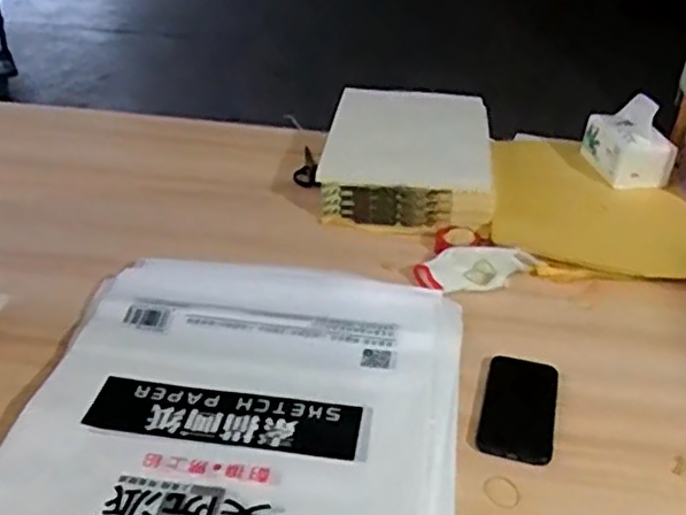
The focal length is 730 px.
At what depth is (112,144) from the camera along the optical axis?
123.0 cm

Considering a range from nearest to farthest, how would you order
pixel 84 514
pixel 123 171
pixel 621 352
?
pixel 84 514, pixel 621 352, pixel 123 171

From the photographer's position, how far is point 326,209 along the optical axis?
3.570 feet

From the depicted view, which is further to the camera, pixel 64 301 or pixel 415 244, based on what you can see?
pixel 415 244

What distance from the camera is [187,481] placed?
68.2 centimetres

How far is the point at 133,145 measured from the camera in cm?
121.5

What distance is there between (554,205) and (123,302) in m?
0.690

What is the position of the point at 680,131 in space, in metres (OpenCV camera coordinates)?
(0.576, -0.215, 1.251)

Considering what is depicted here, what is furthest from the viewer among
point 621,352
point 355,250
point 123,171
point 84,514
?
point 123,171

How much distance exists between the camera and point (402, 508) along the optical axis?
26.05 inches

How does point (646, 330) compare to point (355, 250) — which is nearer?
point (646, 330)

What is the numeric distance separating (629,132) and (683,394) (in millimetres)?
499

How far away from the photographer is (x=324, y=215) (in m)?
1.092

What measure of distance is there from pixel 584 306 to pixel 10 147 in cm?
97.5

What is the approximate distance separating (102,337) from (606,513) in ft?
1.856

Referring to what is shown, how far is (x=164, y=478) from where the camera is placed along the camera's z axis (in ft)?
2.249

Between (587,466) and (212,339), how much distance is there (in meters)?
0.429

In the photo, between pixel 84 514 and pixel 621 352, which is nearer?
pixel 84 514

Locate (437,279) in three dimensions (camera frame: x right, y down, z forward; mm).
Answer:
(124, 29, 958)

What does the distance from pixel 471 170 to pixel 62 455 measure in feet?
2.263

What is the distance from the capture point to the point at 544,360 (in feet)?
2.825

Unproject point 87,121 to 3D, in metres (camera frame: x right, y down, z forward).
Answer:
(-0.466, -0.249, 1.325)

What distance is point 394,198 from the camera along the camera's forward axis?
107.1 centimetres
